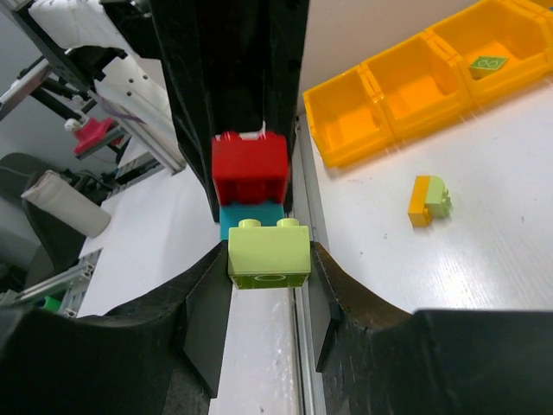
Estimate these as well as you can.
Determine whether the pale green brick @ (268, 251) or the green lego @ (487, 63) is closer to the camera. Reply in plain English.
Pretty sure it's the pale green brick.
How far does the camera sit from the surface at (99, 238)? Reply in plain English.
The surface at (99, 238) sits about 88.2cm away.
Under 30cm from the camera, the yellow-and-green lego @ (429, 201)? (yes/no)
No
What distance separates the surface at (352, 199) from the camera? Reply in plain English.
I'd say 54.2cm.
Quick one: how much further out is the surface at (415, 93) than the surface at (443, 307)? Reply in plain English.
My estimate is 23.2cm.
